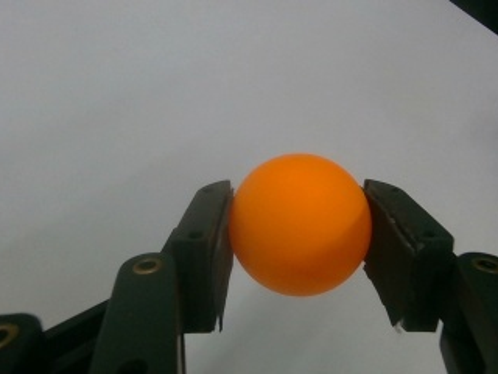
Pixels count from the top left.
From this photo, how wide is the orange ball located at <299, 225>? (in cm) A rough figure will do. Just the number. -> 4
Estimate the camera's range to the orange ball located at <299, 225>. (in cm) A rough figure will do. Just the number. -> 7
